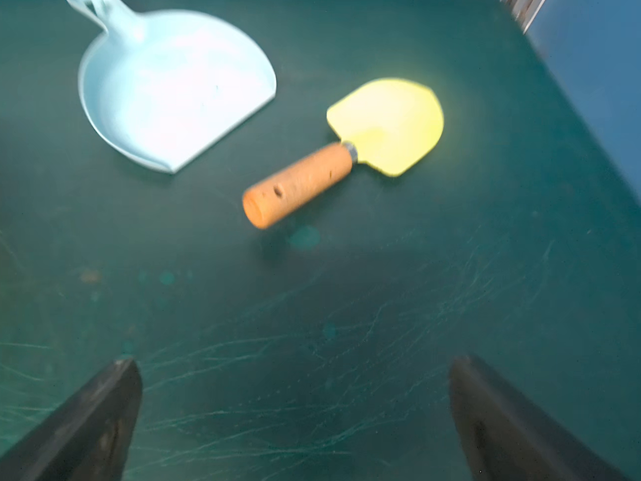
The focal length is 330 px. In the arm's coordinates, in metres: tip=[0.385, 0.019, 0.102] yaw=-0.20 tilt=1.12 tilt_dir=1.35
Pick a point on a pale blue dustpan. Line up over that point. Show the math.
Pale blue dustpan: pixel (167, 87)
Going straight down, the gripper lands at: (280, 425)
Gap right in the image ~ -0.098 m
Gap up in the image ~ 0.222 m
Image right, in the arm's axes = (cos(yaw), sin(yaw)) = (cos(-0.20), sin(-0.20)) = (0.980, -0.199)
Image up, in the arm's axes = (-sin(yaw), cos(yaw)) = (0.199, 0.980)
Move = gap right * image right + gap up * image up = -0.098 * (0.980, -0.199) + 0.222 * (0.199, 0.980) = (-0.052, 0.237) m
Goal = tip + move = (0.385, 0.019) + (-0.052, 0.237) = (0.333, 0.256) m
Length of the move = sqrt((-0.052)**2 + 0.237**2) = 0.243 m
Lined up before moving (within 0.02 m)? 0.243 >= 0.02, so no
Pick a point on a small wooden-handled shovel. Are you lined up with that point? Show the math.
Small wooden-handled shovel: pixel (326, 158)
Going straight down, the gripper lands at: (280, 425)
Gap right in the image ~ 0.030 m
Gap up in the image ~ 0.146 m
Image right, in the arm's axes = (cos(yaw), sin(yaw)) = (cos(-0.20), sin(-0.20)) = (0.980, -0.199)
Image up, in the arm's axes = (-sin(yaw), cos(yaw)) = (0.199, 0.980)
Move = gap right * image right + gap up * image up = 0.030 * (0.980, -0.199) + 0.146 * (0.199, 0.980) = (0.058, 0.137) m
Goal = tip + move = (0.385, 0.019) + (0.058, 0.137) = (0.443, 0.156) m
Length of the move = sqrt(0.058**2 + 0.137**2) = 0.149 m
Lined up (within 0.02 m)? 0.149 >= 0.02, so no
